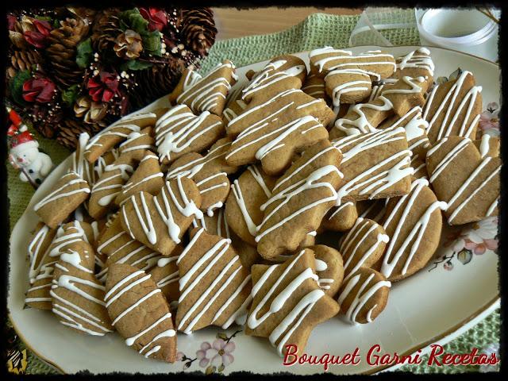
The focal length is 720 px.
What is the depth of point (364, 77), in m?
0.541
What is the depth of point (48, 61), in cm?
61.8
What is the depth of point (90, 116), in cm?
61.2
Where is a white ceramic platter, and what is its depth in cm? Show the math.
Location: (393, 329)
Endpoints: (28, 344), (492, 253)
Size in pixels = √((492 - 28)² + (344 - 253)²) = 473 px
Physical size ≈ 30.4 cm
Distance = focal length × physical size / size in pixels = 720 × 30.4 / 473 = 46.3 cm
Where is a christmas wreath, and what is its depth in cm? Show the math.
Location: (98, 62)
Endpoints: (5, 87), (215, 32)
Size in pixels = √((215 - 5)² + (87 - 32)²) = 217 px
Physical size ≈ 18.4 cm
Distance = focal length × physical size / size in pixels = 720 × 18.4 / 217 = 61.1 cm
